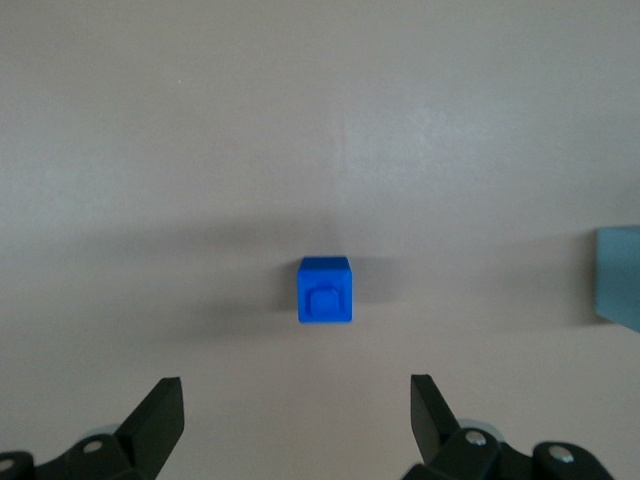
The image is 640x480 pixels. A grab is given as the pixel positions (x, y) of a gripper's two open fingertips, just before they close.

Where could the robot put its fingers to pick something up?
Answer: [[286, 289], [362, 288]]

